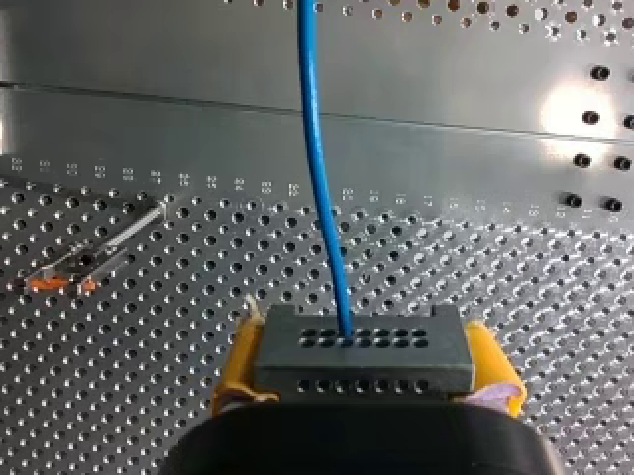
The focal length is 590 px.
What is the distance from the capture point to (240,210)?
1.473 feet

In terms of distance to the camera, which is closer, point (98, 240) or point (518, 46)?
point (518, 46)

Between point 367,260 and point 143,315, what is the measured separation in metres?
0.180

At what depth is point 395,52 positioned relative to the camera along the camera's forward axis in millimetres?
412

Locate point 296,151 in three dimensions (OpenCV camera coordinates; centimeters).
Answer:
(-1.5, -6.2, 43.4)

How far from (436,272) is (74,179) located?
0.908 feet

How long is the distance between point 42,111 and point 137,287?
14.2 centimetres

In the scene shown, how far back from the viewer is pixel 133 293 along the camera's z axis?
0.471 meters

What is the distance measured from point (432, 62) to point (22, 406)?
0.423m

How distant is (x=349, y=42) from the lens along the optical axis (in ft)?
1.351

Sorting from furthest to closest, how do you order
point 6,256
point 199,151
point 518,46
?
point 6,256
point 199,151
point 518,46

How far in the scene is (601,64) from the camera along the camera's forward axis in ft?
1.332

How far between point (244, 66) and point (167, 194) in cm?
10.9

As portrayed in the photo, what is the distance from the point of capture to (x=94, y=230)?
0.459 m

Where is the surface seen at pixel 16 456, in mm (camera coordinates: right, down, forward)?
(-252, 185, 517)

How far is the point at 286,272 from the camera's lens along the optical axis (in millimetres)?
464

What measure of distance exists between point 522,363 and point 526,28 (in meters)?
0.254

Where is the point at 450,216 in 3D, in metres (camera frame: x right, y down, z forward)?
(0.100, -0.016, 0.441)

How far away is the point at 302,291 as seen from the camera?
464 mm

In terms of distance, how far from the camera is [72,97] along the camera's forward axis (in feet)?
1.420

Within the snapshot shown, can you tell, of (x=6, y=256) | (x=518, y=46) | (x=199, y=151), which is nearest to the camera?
(x=518, y=46)

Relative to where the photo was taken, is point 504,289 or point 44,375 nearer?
point 504,289

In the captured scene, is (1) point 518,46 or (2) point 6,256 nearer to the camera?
(1) point 518,46
